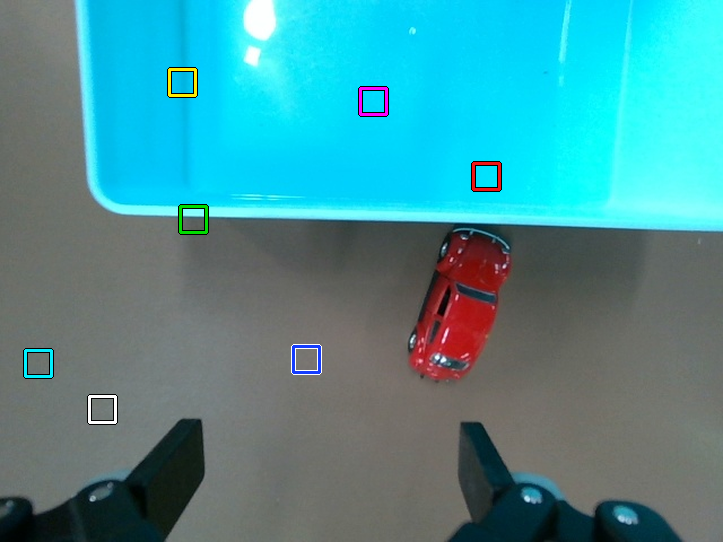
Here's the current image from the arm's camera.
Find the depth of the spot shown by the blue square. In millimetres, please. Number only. 279
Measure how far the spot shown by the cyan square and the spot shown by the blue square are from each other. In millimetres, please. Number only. 163
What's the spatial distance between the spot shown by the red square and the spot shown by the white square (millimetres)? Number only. 282
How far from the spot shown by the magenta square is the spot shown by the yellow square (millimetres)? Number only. 111
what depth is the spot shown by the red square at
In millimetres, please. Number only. 274
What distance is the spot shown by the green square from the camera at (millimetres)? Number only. 261
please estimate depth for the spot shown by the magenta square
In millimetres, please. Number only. 262
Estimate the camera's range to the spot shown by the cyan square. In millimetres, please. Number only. 264
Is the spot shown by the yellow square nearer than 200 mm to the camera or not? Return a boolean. false
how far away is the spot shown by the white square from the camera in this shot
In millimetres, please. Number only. 272
